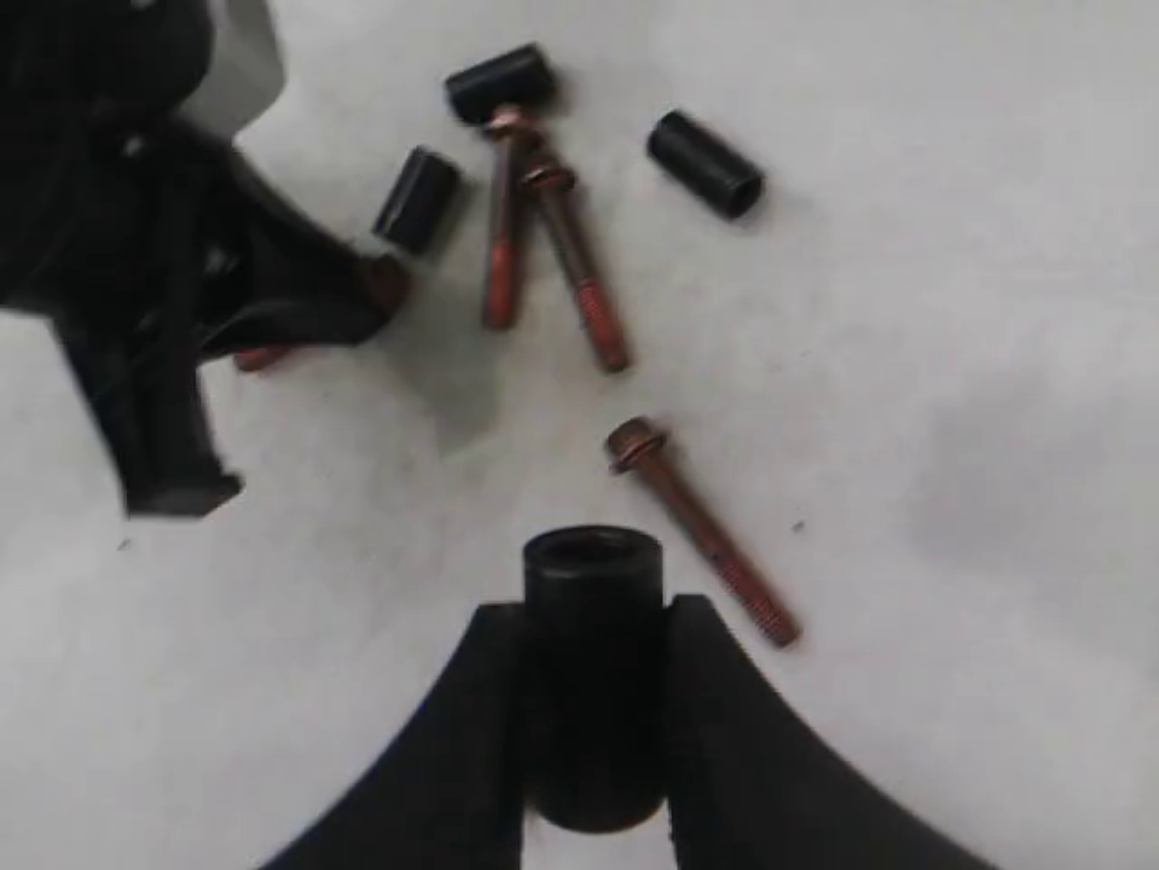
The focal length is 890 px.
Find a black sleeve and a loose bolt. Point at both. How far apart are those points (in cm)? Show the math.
Black sleeve: pixel (593, 568), depth ~ 10.6 cm
Loose bolt: pixel (698, 530), depth ~ 24.2 cm
Gap across the image ~ 3.4 cm
Depth gap = 24.2 - 10.6 = 13.6 cm
Total distance = sqrt(gap across the image**2 + depth gap**2) = sqrt(3.4**2 + 13.6**2) = 14.0 cm
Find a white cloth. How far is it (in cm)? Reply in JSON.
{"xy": [978, 238], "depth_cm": 24.3}
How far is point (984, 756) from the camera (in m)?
0.218
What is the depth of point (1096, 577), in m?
0.218
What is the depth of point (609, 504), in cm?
26.1
